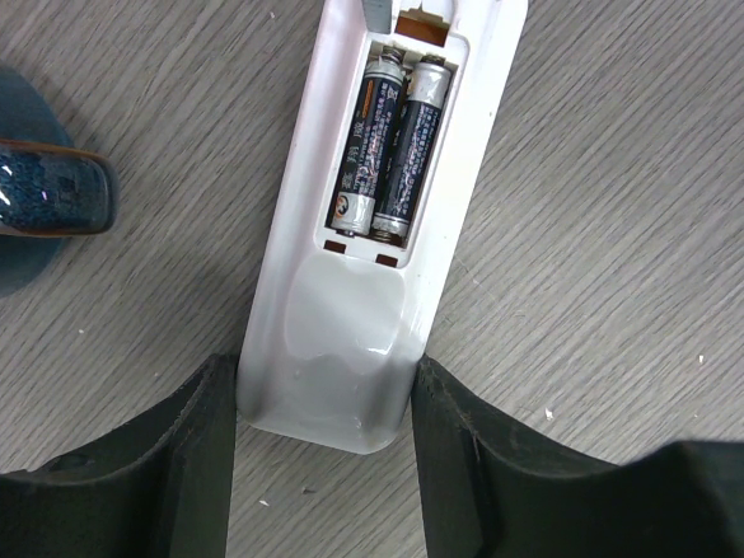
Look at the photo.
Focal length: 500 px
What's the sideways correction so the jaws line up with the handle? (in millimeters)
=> Left: 47 mm.
